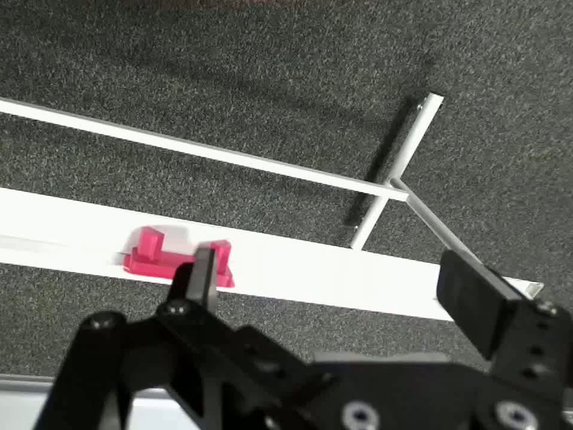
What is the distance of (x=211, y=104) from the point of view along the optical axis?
114.9 cm

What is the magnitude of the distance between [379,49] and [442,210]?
669 mm

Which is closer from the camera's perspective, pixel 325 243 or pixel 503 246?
pixel 325 243

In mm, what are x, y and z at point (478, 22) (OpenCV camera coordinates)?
(536, -543, 1209)

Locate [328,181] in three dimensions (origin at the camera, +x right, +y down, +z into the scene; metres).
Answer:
(0.112, -0.091, 1.131)

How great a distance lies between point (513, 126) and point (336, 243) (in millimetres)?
697

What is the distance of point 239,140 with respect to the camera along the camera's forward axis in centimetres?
122.8

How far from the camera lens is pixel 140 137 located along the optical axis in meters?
0.949

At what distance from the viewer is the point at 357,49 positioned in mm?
1166

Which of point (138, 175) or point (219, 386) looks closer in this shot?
point (219, 386)

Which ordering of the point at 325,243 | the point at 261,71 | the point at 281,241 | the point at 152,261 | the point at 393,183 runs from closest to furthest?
the point at 152,261, the point at 281,241, the point at 261,71, the point at 393,183, the point at 325,243

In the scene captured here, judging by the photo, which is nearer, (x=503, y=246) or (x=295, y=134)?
(x=295, y=134)

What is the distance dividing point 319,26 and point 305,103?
0.681 ft

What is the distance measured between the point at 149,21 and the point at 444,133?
0.964 m

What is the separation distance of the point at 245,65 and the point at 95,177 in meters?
0.553

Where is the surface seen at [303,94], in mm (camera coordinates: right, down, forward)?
(47, -352, 1198)

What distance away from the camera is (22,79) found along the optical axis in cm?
99.5

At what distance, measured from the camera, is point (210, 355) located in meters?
0.091

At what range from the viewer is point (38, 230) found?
50.1 centimetres

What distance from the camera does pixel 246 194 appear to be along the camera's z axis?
4.396 feet

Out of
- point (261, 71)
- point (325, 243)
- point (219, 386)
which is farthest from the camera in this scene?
point (325, 243)

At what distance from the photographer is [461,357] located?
211.9 cm

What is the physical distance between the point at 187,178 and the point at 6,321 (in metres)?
0.878
